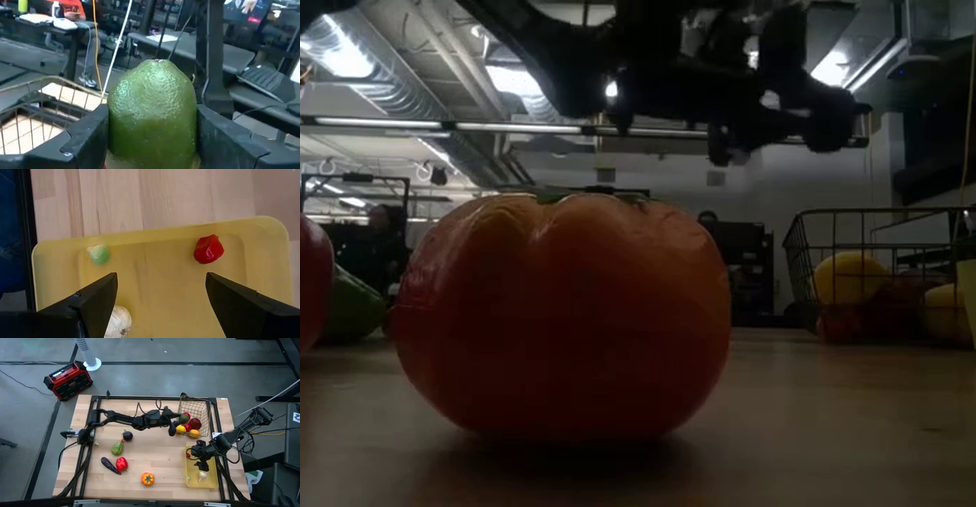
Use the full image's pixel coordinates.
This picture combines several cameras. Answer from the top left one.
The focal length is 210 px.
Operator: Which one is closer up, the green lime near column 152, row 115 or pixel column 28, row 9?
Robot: The green lime near column 152, row 115 is closer to the camera.
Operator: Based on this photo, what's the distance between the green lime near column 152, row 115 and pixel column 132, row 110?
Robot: Just about 0.9 centimetres.
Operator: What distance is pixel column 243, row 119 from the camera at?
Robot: Estimated at 69.9 centimetres.
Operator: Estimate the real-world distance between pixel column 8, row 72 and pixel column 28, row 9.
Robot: The distance is about 85.7 centimetres.
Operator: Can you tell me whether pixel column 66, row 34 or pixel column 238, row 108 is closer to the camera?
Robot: The closer one is pixel column 238, row 108.
